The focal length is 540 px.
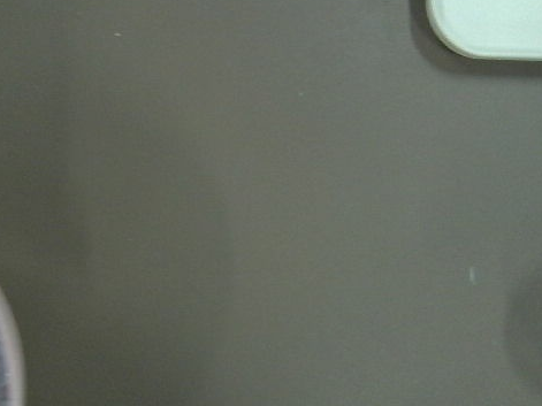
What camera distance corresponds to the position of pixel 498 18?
13.93 inches

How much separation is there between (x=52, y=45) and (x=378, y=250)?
0.223 metres

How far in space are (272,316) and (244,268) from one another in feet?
0.104

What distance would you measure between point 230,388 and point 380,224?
12.9 centimetres

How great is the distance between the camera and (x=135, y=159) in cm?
29.9

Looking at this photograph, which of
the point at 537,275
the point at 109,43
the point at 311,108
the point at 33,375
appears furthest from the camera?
the point at 537,275

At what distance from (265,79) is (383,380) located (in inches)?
7.47

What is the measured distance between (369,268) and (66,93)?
0.665 ft

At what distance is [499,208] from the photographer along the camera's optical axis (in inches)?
13.53

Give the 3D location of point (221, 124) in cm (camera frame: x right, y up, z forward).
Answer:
(-2.9, 4.6, 31.1)

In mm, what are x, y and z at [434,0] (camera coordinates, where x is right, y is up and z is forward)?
(102, 127, 341)

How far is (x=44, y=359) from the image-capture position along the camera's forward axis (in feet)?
0.918

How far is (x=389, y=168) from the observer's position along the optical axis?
0.331 meters

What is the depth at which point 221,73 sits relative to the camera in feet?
1.029

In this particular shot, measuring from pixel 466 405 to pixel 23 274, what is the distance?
26.7 cm

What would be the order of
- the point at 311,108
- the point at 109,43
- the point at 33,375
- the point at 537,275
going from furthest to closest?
the point at 537,275 → the point at 311,108 → the point at 109,43 → the point at 33,375

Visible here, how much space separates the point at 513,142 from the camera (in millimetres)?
350

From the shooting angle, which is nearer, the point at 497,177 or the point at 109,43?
the point at 109,43

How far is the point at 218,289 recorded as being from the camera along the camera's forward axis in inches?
11.91

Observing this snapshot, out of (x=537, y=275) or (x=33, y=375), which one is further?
(x=537, y=275)

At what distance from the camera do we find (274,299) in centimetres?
30.9

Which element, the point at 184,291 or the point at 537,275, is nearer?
the point at 184,291

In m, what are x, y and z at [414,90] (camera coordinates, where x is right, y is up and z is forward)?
(0.089, 0.070, 0.339)
